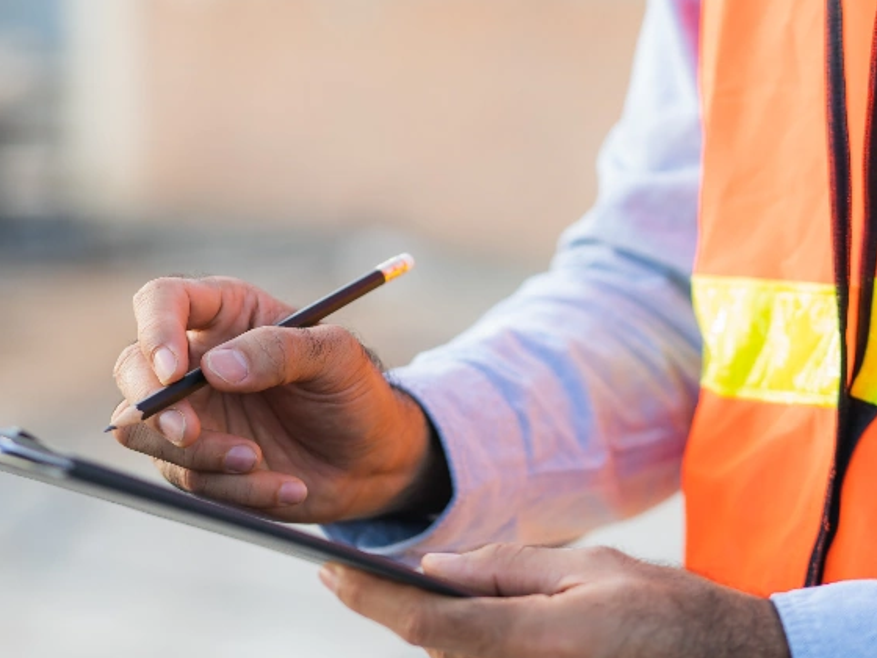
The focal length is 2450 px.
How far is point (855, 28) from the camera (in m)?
1.093
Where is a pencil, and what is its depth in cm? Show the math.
Position in the image: (290, 320)
Endpoints: (105, 430), (409, 257)
Apparent span = sqrt((409 - 105)^2 + (430 - 257)^2) = 350 px
Physical span ≈ 16.0 cm
Distance = focal length * physical span / apparent span = 2450 * 16.0 / 350 = 112.0 cm
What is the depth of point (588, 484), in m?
1.228
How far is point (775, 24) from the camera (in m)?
1.138
